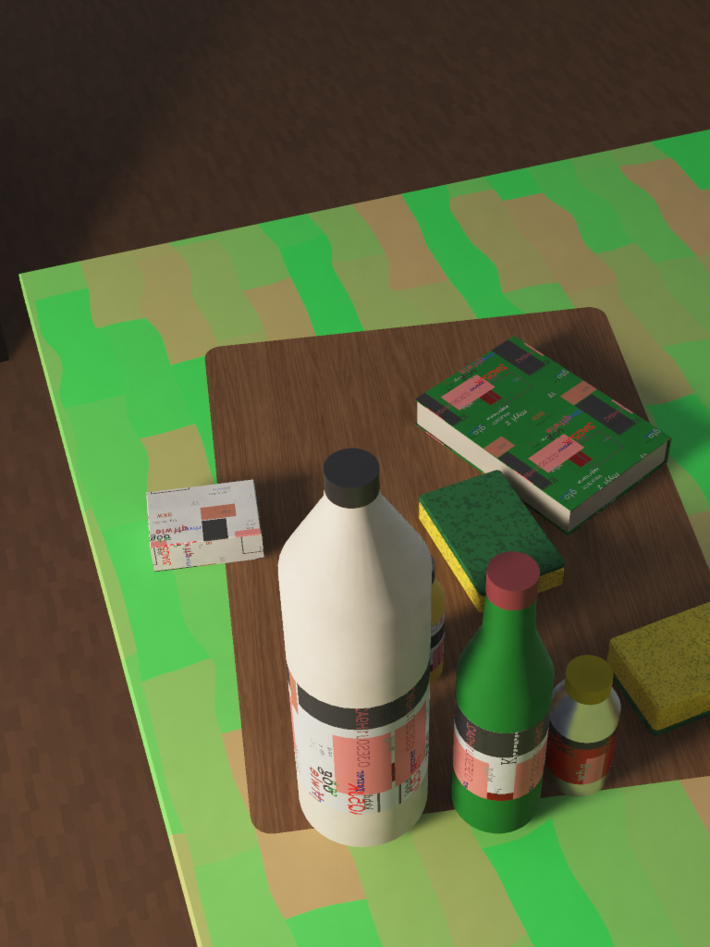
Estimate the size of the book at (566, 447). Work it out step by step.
True size ≈ 17.9 cm
Edges: (460, 370), (626, 491)
Size in the image = sqrt((626 - 460)^2 + (491 - 370)^2) = 205 px
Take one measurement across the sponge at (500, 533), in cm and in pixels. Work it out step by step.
True size ≈ 7.7 cm
Edges: (449, 566), (531, 514)
Size in the image = sqrt((531 - 449)^2 + (566 - 514)^2) = 97 px
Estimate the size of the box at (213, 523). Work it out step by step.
True size ≈ 8.5 cm
Edges: (149, 532), (259, 518)
Size in the image = sqrt((259 - 149)^2 + (532 - 518)^2) = 111 px
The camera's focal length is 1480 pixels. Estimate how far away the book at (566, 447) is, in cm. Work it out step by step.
Distance from the camera = focal length * true size / size in the image = 1480 * 17.9 / 205 = 129.2 cm
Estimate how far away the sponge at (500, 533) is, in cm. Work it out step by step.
Distance from the camera = focal length * true size / size in the image = 1480 * 7.7 / 97 = 117.5 cm
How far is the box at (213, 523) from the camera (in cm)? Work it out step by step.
Distance from the camera = focal length * true size / size in the image = 1480 * 8.5 / 111 = 113.3 cm
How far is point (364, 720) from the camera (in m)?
0.88
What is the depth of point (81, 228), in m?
3.05
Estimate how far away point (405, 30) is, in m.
3.59
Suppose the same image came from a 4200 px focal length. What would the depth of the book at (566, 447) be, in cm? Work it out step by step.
Distance from the camera = focal length * true size / size in the image = 4200 * 17.9 / 205 = 366.7 cm
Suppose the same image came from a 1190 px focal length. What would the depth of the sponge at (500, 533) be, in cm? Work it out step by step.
Distance from the camera = focal length * true size / size in the image = 1190 * 7.7 / 97 = 94.5 cm
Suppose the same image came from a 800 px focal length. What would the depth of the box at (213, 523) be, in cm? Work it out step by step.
Distance from the camera = focal length * true size / size in the image = 800 * 8.5 / 111 = 61.3 cm
